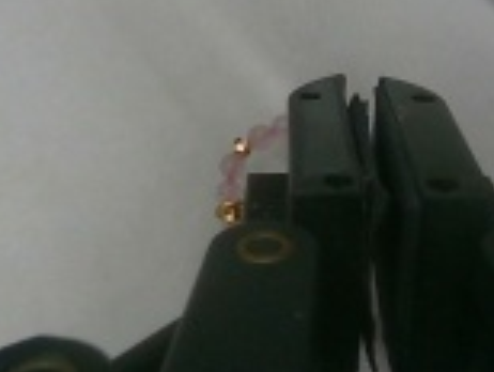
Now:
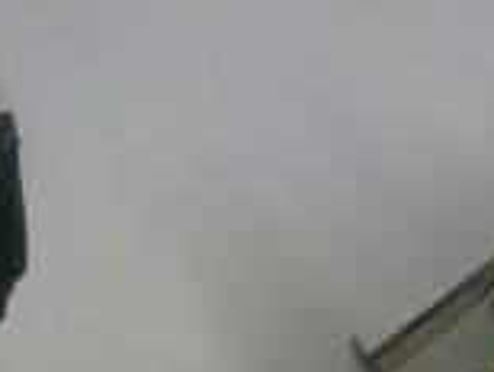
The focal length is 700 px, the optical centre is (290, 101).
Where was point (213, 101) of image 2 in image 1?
out of view
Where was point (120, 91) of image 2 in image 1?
out of view
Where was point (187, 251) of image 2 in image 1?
out of view
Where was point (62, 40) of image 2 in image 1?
out of view
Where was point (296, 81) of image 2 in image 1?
out of view
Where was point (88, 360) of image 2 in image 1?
out of view
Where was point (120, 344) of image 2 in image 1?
out of view
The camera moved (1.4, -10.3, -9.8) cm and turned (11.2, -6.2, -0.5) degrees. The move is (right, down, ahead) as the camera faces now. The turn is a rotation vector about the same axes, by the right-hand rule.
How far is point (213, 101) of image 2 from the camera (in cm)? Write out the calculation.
In image 1: out of view, so can't triangulate
Estimated depth ≈ 33.5 cm
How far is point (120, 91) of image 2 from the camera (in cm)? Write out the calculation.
In image 1: out of view, so can't triangulate
Estimated depth ≈ 34.1 cm
